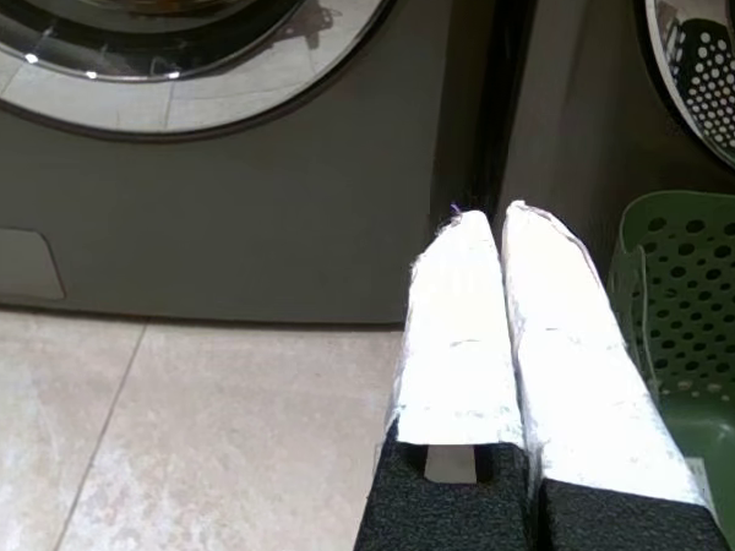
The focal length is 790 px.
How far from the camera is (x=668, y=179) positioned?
29.88 inches

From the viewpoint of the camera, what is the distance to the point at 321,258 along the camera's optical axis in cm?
90.5

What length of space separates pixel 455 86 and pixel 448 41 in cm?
5.3

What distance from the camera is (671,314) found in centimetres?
82.7

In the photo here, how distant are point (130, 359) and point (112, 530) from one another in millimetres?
219

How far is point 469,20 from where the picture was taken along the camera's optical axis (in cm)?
71.0

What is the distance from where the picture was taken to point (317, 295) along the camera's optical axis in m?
0.95

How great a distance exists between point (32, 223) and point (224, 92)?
292mm

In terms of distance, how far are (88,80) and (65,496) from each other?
0.42 m

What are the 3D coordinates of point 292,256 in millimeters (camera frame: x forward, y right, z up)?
(906, -86, 22)

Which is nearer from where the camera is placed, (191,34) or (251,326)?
(191,34)

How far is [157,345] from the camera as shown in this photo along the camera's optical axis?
97.8 cm

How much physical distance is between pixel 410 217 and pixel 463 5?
24.6cm

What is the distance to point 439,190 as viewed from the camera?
84.1 centimetres

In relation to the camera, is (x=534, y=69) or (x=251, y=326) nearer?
(x=534, y=69)

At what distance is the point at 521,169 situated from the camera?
78.9cm

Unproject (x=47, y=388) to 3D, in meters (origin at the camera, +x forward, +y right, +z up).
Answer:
(0.930, -0.365, -0.129)

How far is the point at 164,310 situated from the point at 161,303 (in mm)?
14

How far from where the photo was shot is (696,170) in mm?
747

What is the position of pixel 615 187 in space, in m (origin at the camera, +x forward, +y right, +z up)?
(0.774, 0.247, 0.088)
